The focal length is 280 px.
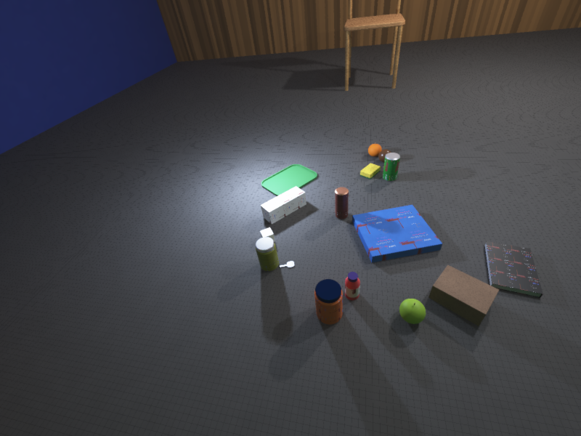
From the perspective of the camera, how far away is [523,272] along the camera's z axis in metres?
0.888

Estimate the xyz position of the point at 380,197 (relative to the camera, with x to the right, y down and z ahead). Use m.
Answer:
(0.409, -0.094, 1.282)

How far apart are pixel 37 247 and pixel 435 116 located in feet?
7.568

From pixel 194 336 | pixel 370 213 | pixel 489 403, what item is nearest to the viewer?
pixel 489 403

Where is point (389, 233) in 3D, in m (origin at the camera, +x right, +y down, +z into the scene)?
(0.371, 0.058, 1.061)

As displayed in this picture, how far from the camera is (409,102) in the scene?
2.076 metres

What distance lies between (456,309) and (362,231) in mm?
396

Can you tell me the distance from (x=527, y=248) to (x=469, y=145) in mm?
774

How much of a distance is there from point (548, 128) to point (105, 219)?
239.9cm

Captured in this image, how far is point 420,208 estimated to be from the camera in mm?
1197

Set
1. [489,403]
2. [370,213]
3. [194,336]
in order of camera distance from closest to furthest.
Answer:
[489,403] < [194,336] < [370,213]

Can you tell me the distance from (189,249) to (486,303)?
1.034 meters

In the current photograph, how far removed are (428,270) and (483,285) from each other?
16.4cm

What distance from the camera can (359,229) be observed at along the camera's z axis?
1097mm

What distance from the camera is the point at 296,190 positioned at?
1.275 m

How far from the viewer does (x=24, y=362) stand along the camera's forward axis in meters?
0.872

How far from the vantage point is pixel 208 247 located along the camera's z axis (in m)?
1.164

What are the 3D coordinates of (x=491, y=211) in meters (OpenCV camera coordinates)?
(0.803, -0.025, 1.133)

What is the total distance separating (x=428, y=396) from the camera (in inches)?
27.02

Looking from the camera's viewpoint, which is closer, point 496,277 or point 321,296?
point 321,296

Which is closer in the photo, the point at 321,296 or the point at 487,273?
the point at 321,296

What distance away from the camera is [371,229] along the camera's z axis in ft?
3.572
